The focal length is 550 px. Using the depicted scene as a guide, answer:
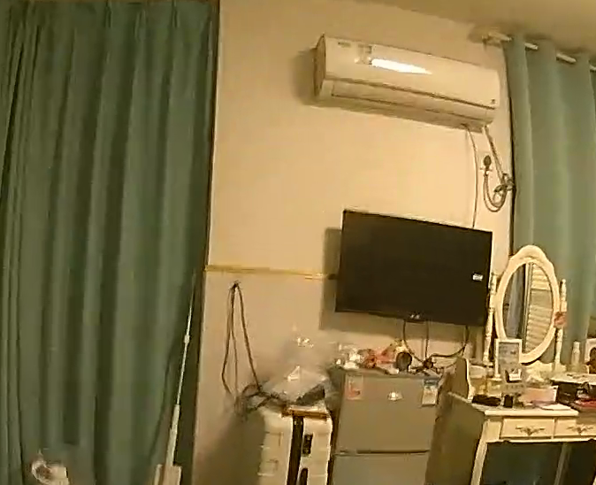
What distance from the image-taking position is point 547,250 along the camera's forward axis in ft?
7.956

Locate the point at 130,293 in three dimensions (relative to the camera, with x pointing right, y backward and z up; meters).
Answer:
(-0.695, -2.192, -0.207)

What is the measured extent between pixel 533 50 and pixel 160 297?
2237mm

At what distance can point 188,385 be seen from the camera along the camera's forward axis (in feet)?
7.150

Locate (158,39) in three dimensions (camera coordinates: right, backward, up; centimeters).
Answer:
(-59.3, -233.2, 94.7)

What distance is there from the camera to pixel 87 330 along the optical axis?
2149 millimetres

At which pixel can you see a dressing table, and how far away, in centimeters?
[538, 430], 194.8 centimeters

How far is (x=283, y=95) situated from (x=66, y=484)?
70.65 inches

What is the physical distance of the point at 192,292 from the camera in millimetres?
2250

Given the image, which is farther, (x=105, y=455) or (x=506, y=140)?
(x=506, y=140)

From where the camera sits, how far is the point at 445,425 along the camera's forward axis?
214.7cm

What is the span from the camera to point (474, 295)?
2.339 meters

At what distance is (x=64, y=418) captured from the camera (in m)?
2.109

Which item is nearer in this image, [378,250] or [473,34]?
[378,250]

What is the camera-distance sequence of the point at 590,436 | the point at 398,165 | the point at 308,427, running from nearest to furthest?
the point at 308,427
the point at 590,436
the point at 398,165

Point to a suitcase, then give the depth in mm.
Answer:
[286, 483], 1799 mm

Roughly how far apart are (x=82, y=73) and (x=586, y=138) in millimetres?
2451

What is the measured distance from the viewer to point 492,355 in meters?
2.297

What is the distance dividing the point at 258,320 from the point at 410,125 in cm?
112.0
